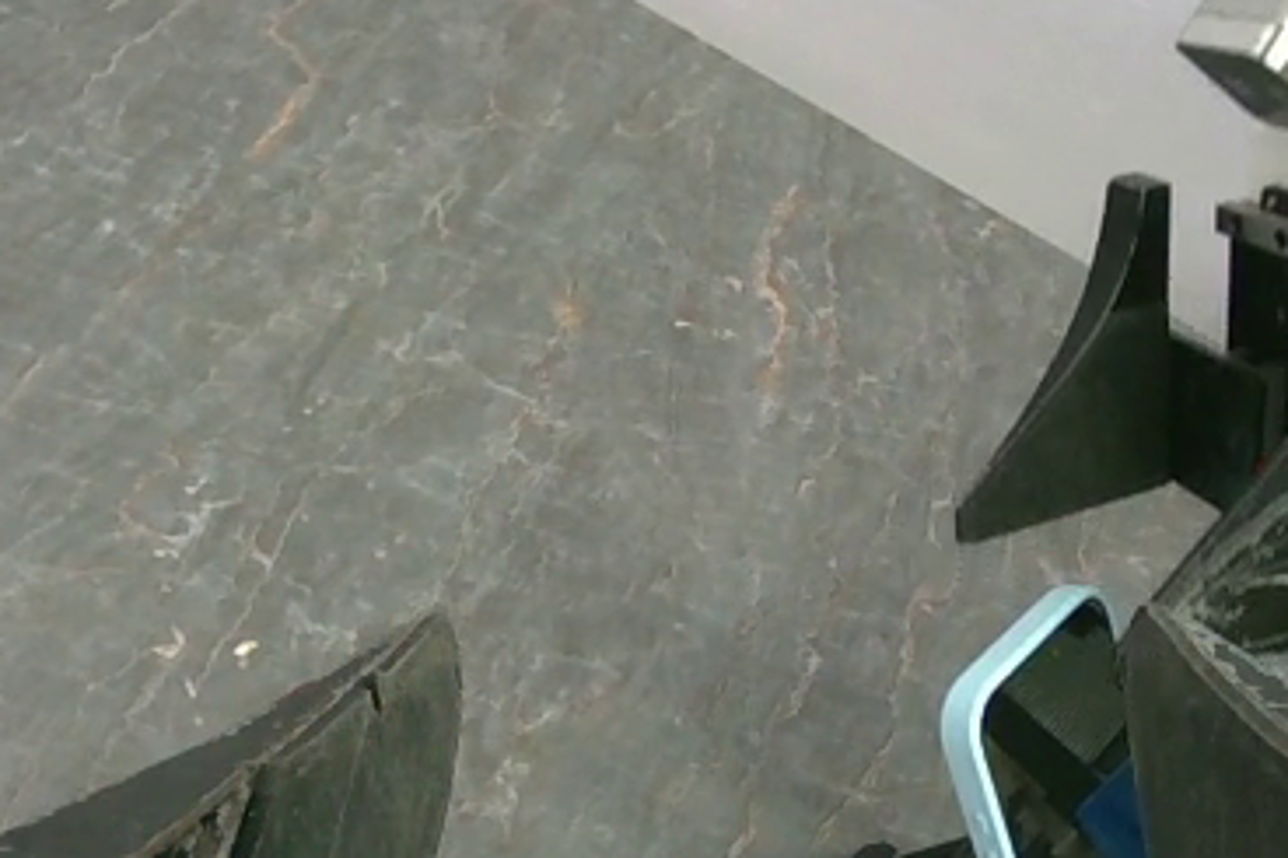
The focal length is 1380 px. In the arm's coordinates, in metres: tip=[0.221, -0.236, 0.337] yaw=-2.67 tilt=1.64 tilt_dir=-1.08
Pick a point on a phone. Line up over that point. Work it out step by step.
Phone: at (1034, 712)
Where the gripper would land: below the picture
Offset right in the picture ≈ 0.108 m
Offset up in the picture ≈ 0.115 m
Picture right, in the arm's axes = (cos(yaw), sin(yaw)) = (cos(-2.67), sin(-2.67)) = (-0.891, -0.454)
Picture up, in the arm's axes = (-sin(yaw), cos(yaw)) = (0.454, -0.891)
Move = offset right · picture right + offset up · picture up = 0.108 · (-0.891, -0.454) + 0.115 · (0.454, -0.891) = (-0.044, -0.151) m
Target = tip + move = (0.221, -0.236) + (-0.044, -0.151) = (0.177, -0.387) m
Distance to move = √((-0.044)² + (-0.151)²) = 0.157 m
Lined up to begin with (within 0.02 m)? 0.157 ≥ 0.02, so no
